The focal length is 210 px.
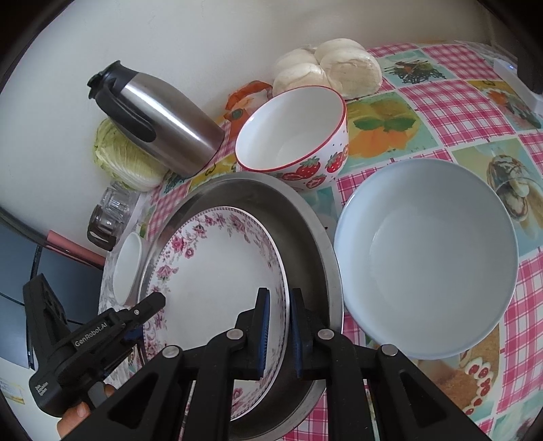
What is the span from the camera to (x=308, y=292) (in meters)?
0.118

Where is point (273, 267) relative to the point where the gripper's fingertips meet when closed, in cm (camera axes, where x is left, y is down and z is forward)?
(0.2, -1.7, 0.9)

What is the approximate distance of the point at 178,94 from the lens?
0.263 m

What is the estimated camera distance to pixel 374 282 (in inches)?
4.69

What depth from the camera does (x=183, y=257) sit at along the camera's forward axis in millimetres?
205

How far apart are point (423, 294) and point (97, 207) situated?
2.390 ft

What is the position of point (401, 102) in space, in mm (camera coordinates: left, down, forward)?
(-153, -165, 177)

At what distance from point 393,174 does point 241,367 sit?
13.1 centimetres

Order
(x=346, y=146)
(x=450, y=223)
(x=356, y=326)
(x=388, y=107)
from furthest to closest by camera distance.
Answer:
(x=388, y=107)
(x=346, y=146)
(x=356, y=326)
(x=450, y=223)

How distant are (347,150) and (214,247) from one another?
15.5cm

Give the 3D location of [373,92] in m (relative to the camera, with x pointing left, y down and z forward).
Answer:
(-0.129, -0.191, 0.200)

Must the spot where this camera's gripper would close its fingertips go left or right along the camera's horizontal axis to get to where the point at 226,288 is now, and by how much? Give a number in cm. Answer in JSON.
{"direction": "left", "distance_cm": 4.2}

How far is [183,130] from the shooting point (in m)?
0.289

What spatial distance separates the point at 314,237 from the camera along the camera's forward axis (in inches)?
4.61

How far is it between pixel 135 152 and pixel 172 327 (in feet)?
1.180

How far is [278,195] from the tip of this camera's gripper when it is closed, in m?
0.068

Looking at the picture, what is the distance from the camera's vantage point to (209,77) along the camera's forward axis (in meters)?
0.343

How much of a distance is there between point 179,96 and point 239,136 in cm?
19.6

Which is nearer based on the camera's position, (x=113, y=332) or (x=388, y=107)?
(x=113, y=332)

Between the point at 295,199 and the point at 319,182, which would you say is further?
the point at 319,182

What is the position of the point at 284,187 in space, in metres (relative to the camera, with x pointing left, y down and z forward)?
(-0.007, -0.036, 0.144)

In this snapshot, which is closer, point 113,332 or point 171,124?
point 113,332

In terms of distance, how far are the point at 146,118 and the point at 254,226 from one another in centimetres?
27.4

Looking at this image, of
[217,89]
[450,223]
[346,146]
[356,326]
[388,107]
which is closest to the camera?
[450,223]

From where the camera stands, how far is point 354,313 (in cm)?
9.6

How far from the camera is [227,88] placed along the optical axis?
0.374m

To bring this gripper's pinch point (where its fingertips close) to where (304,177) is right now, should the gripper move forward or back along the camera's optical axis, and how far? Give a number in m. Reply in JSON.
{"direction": "forward", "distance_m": 0.036}
